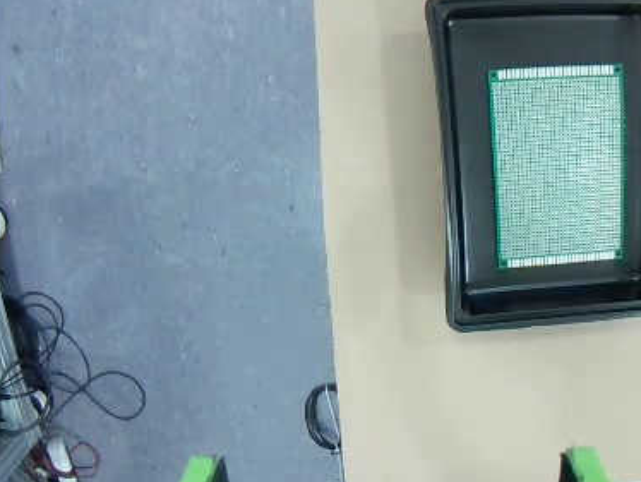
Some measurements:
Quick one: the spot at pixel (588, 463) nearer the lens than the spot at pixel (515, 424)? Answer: yes
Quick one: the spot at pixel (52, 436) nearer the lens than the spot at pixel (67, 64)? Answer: no
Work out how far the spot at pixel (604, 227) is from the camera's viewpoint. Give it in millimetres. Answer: 349 millimeters
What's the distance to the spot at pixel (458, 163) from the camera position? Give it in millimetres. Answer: 320 millimeters
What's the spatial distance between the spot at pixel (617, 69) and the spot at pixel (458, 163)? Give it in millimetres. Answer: 114 millimeters
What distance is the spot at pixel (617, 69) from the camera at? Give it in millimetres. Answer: 319 millimeters
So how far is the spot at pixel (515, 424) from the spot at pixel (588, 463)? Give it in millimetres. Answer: 302 millimeters
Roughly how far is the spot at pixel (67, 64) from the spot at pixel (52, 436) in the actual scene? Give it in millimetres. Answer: 997 millimeters
